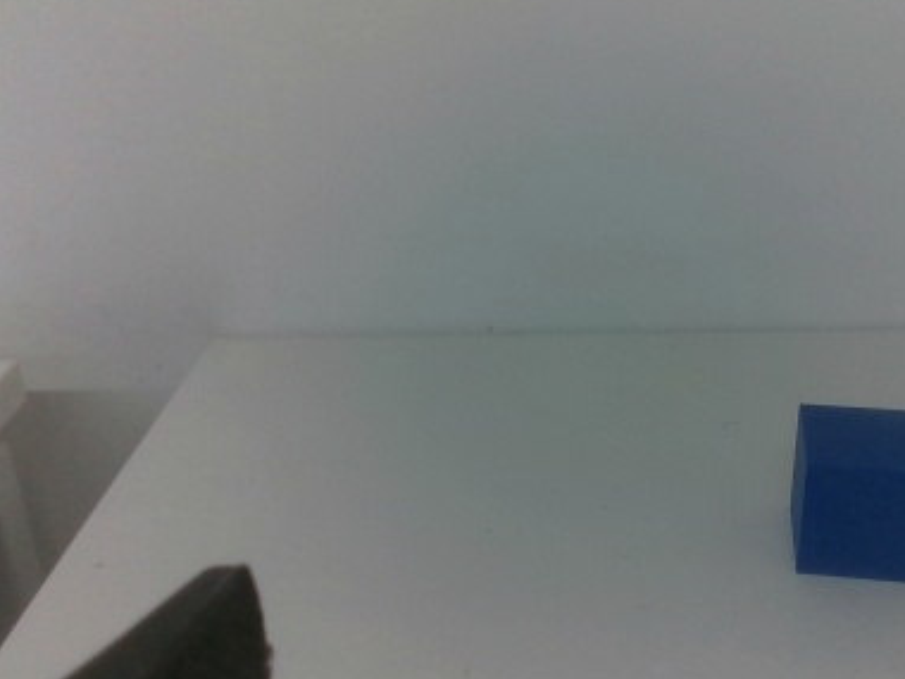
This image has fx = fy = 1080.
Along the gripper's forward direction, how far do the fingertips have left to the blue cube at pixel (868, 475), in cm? 26.3 centimetres.
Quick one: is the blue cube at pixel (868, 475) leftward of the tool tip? No.
